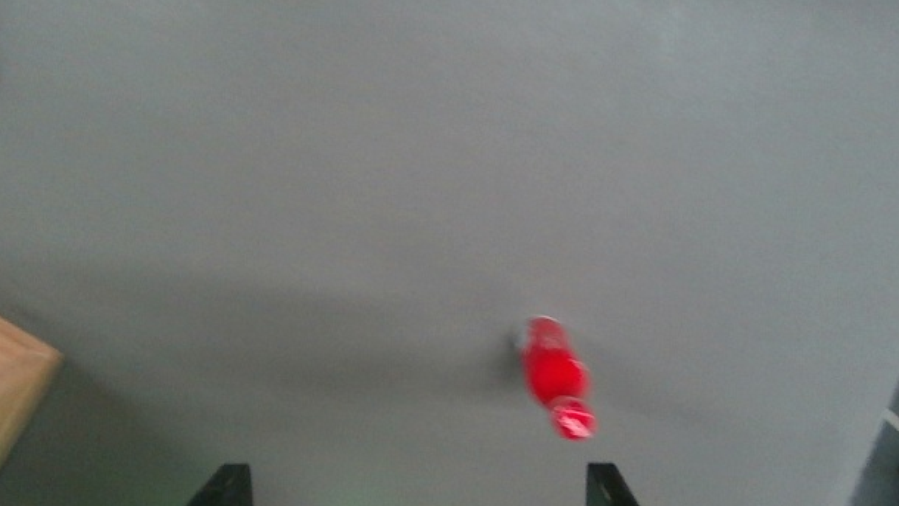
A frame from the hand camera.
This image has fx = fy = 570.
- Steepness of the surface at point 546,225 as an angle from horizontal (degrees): 0
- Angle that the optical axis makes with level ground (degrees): 78
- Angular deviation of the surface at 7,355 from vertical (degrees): 1
